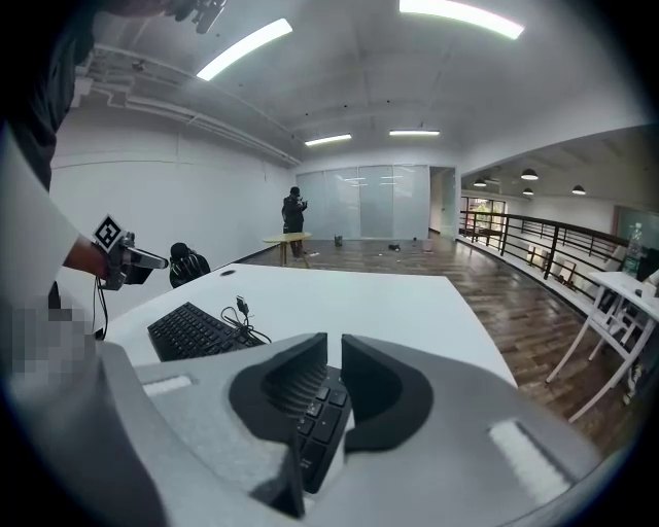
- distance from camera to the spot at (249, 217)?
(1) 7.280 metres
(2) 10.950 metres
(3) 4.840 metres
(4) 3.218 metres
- 4
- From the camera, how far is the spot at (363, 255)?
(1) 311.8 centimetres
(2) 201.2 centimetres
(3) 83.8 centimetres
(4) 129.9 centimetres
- 1
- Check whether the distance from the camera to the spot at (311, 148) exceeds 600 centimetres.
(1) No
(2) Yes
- 1
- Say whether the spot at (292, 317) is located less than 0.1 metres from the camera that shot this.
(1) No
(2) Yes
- 1
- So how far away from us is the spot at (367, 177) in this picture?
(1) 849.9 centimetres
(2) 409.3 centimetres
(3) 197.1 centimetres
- 2
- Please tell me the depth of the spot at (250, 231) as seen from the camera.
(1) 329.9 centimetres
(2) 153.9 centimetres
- 1
